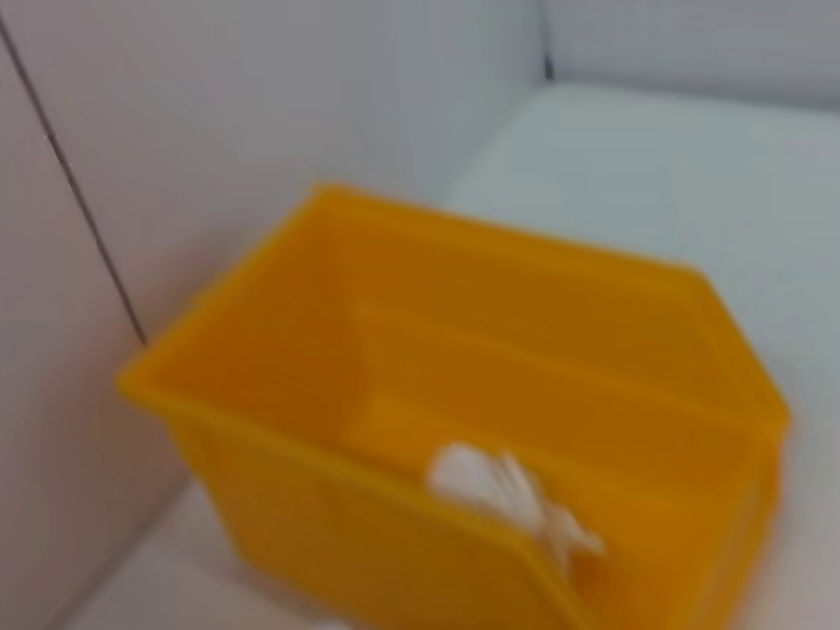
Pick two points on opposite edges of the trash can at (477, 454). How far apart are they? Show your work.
Physical size ≈ 25.3 cm
Endpoints: (123, 372), (770, 522)
Apparent size = √((770 − 123)² + (522 − 372)²) = 664 px
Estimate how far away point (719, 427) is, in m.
0.416
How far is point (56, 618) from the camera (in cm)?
46.8
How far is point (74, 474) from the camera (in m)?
0.462
